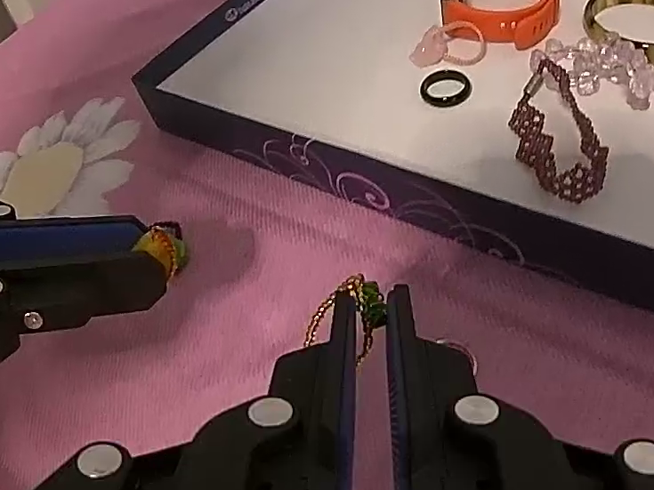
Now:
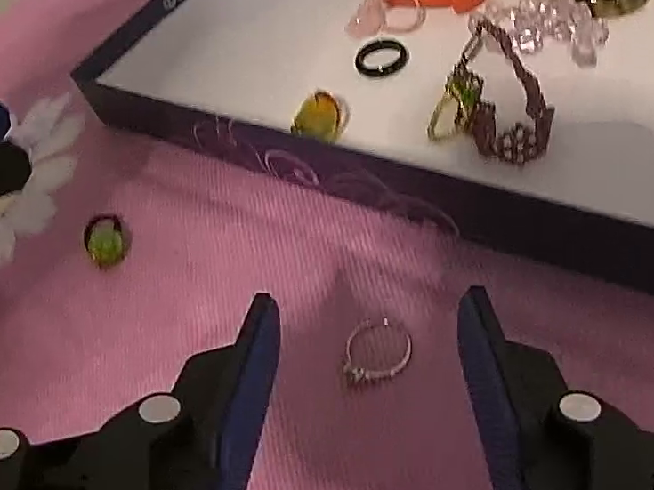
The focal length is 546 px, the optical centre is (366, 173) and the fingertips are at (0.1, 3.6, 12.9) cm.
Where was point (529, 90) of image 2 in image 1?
[583, 129]
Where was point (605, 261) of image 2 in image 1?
out of view
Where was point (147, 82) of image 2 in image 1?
[212, 93]
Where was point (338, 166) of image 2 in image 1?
[411, 191]
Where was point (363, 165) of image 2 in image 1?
[436, 192]
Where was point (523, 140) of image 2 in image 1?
[582, 179]
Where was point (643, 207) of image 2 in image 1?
out of view
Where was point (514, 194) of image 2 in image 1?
[576, 226]
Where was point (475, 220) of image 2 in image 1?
[538, 250]
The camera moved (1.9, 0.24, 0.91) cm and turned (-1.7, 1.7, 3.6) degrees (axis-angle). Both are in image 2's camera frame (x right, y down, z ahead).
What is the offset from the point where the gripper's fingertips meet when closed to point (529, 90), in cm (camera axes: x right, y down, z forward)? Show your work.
In image 1: (583, 129)
Lens distortion: too large to triangulate
Estimated depth ≈ 18.4 cm
Right of the camera ≈ 5.7 cm
Down from the camera ≈ -2.9 cm
From the fingertips = (right, down, depth) - fingertips = (5.7, -2.9, 18.4) - (0.1, 3.6, 12.9) = (5.6, -6.5, 5.5) cm
Between the fingers? no
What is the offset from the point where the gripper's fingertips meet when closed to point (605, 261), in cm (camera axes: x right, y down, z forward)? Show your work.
In image 1: out of view, so can't triangulate
Estimated depth ≈ 13.3 cm
Right of the camera ≈ 6.3 cm
Down from the camera ≈ 2.3 cm
From the fingertips = (right, down, depth) - fingertips = (6.3, 2.3, 13.3) - (0.1, 3.6, 12.9) = (6.2, -1.3, 0.4) cm
Between the fingers? no
